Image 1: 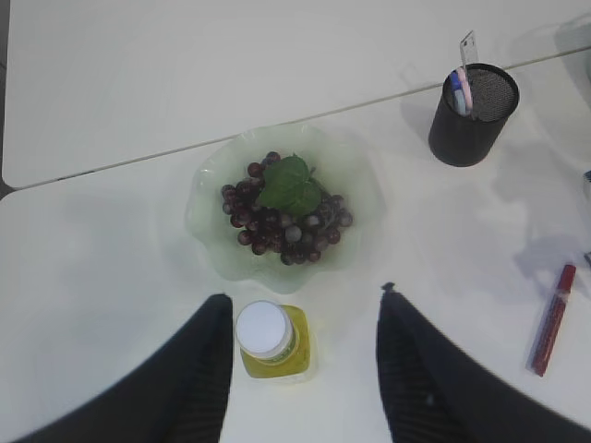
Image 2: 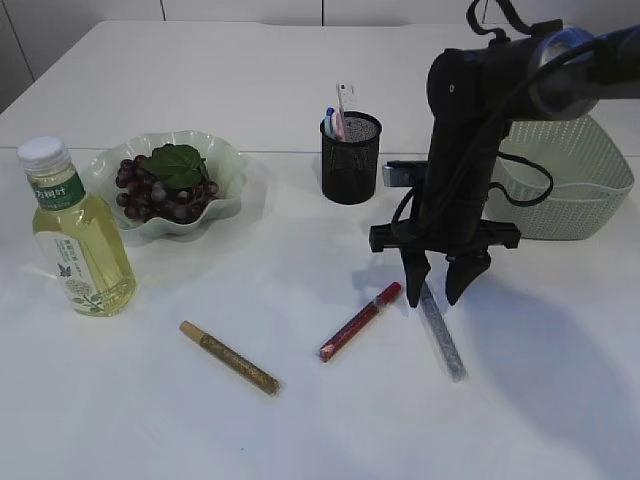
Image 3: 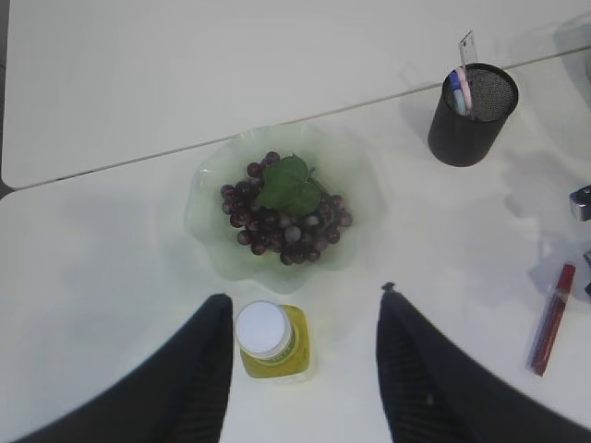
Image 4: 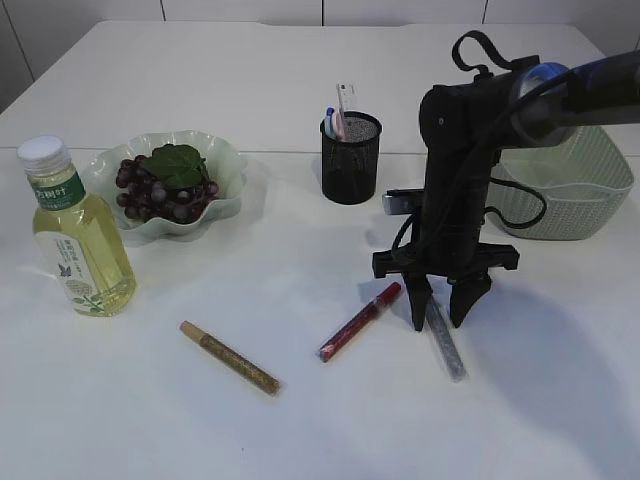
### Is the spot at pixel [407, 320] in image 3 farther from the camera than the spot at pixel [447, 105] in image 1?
No

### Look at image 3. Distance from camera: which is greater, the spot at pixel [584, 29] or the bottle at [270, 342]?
spot at pixel [584, 29]

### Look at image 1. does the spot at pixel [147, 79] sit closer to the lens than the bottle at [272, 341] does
No

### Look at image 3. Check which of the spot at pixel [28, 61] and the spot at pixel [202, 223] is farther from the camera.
spot at pixel [28, 61]

